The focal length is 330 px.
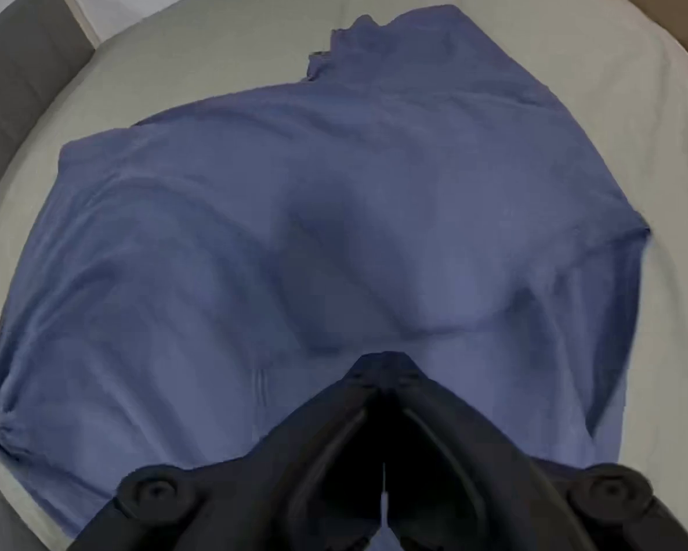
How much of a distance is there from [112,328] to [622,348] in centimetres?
32.3

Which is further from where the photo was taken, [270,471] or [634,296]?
[634,296]

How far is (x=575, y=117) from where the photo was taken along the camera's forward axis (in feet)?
0.67

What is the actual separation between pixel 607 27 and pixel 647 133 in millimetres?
223

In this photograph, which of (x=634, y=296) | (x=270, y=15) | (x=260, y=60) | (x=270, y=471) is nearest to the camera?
(x=270, y=471)

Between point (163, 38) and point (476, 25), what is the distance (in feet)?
2.08

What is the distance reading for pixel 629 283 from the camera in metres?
0.15

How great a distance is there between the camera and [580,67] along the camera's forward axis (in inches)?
8.88

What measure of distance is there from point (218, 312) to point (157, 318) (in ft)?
0.15

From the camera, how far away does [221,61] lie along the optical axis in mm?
370

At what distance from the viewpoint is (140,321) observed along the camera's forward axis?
0.20 meters

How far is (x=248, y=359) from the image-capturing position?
0.18 m

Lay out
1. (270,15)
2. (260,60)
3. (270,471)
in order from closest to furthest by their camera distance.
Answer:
(270,471) → (260,60) → (270,15)

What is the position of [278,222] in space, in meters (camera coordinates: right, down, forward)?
(-0.039, -0.031, 0.194)

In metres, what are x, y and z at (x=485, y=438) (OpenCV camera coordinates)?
(0.030, 0.038, 0.064)

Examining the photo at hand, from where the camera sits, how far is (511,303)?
0.542ft

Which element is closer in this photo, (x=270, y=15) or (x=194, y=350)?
(x=194, y=350)

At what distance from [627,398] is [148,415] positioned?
0.911 feet

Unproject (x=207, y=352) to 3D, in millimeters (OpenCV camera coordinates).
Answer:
(-79, 46, 181)

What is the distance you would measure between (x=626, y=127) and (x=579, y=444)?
0.25m

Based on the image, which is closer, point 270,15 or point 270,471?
point 270,471

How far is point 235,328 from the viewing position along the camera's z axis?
183 mm

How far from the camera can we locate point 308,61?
12.37 inches
